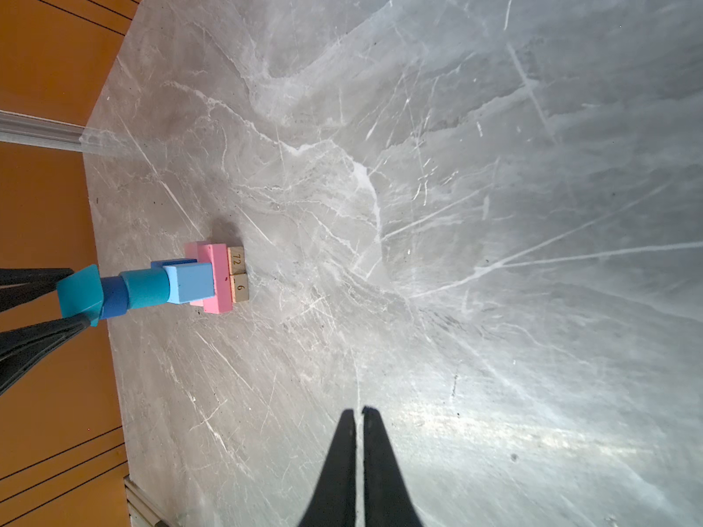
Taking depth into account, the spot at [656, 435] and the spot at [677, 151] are 10 cm apart.
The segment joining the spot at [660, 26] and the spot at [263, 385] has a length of 33 cm.
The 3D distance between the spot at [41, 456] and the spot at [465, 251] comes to 86 cm.
